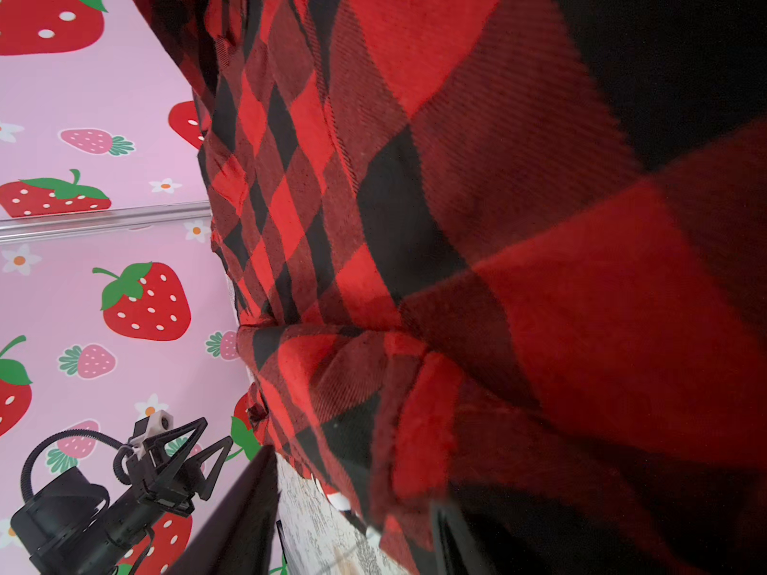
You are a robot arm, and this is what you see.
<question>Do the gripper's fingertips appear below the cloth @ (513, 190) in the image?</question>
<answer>Yes</answer>
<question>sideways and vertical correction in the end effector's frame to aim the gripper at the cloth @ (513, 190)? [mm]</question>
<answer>Right by 34 millimeters; up by 73 millimeters</answer>
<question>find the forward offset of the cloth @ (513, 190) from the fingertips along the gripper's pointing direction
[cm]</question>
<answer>0.6 centimeters</answer>
